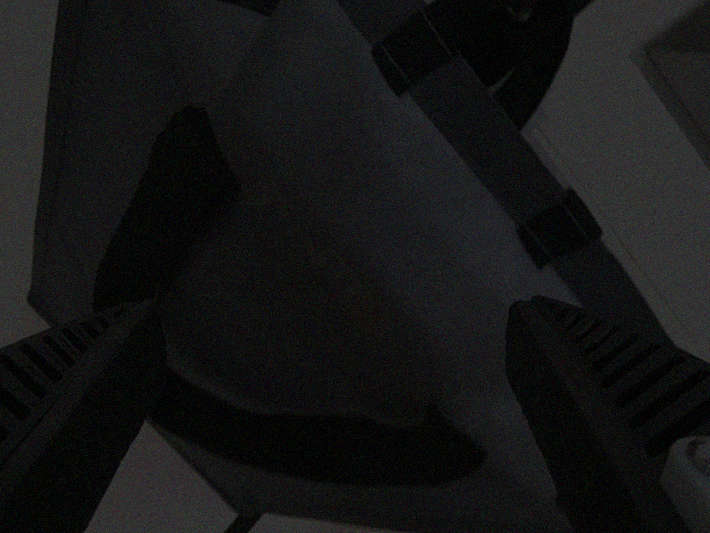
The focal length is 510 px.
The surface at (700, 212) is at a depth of 377 millimetres.
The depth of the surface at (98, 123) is 216 millimetres.
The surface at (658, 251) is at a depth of 413 millimetres.
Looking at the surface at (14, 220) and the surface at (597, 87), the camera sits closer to the surface at (597, 87).
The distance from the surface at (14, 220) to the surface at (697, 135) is 581 millimetres.
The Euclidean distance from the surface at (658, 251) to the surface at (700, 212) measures 47 millimetres.
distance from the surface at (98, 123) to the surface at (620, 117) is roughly 345 millimetres
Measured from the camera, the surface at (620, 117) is 368 millimetres away.
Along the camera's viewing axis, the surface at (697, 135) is 352 millimetres out.
